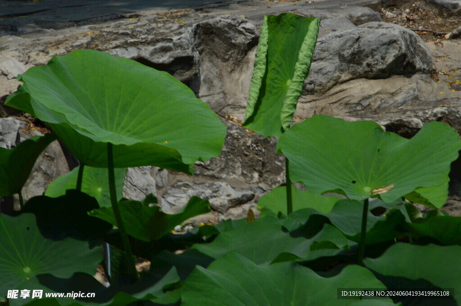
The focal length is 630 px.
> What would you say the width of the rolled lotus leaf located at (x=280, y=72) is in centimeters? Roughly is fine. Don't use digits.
Fourteen centimetres
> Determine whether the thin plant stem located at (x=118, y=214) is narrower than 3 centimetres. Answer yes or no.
Yes
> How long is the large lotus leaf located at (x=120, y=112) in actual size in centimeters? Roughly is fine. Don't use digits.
Forty-seven centimetres
